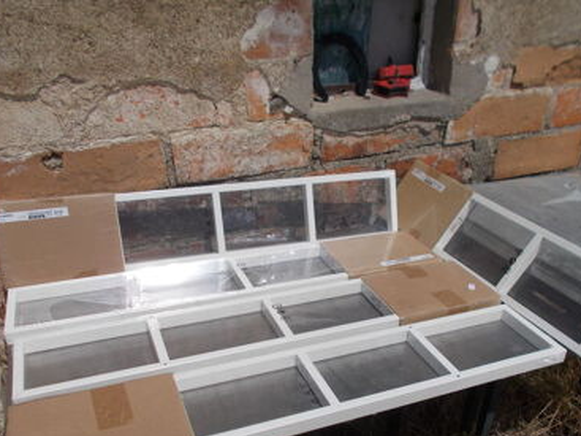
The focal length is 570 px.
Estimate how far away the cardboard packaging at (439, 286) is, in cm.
135.1
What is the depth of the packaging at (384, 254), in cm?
153.2
